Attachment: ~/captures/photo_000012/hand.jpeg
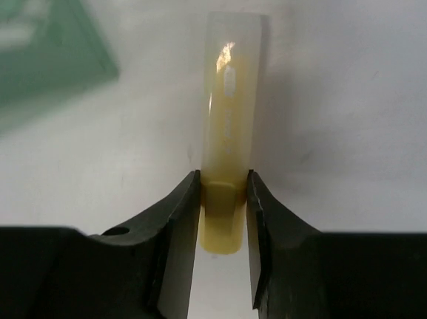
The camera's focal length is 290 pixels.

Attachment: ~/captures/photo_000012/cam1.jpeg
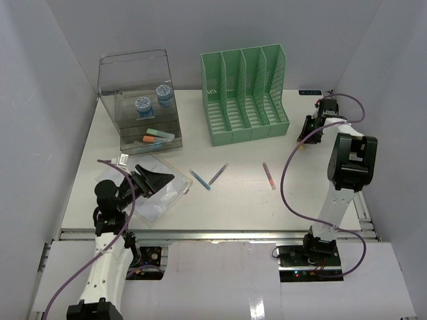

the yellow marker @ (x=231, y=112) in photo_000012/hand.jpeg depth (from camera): 132 millimetres
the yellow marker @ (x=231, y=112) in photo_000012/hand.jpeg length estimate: 115 millimetres
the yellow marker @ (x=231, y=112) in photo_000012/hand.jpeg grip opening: 24 millimetres
